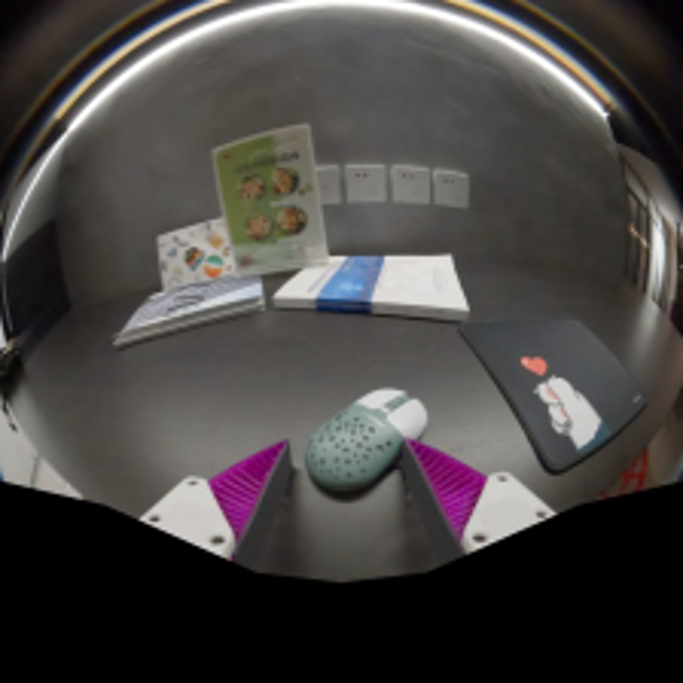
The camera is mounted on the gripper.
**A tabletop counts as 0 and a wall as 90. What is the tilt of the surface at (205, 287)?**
1°

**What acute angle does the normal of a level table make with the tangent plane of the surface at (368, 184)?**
1°

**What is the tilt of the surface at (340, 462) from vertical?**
59°

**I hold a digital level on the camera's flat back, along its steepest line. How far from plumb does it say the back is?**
32°

